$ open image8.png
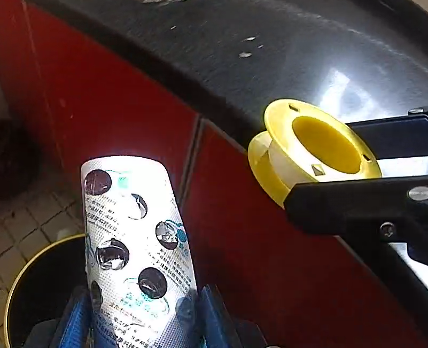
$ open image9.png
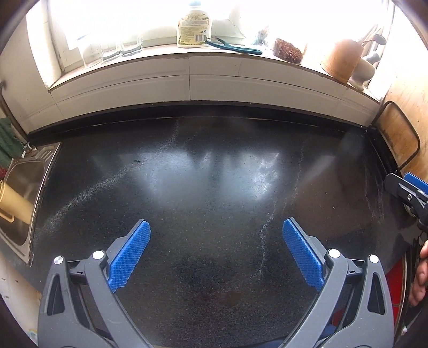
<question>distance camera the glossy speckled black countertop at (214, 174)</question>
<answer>0.324 m</answer>
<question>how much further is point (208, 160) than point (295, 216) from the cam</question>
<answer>0.056 m</answer>
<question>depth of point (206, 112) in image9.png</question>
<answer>0.403 m</answer>
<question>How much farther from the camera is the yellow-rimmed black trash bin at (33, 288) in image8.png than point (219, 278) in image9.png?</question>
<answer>0.166 m</answer>
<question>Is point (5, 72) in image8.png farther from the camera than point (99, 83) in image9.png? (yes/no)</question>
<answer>Yes</answer>
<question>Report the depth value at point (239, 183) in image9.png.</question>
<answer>0.316 m</answer>
